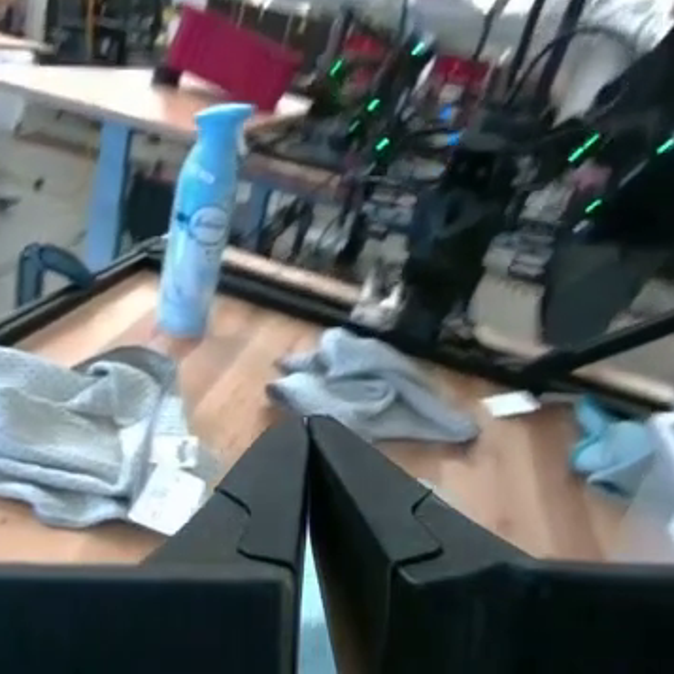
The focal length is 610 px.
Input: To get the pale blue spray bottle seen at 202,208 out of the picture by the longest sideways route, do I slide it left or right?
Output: Right
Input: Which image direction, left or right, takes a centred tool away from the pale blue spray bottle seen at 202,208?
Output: Right
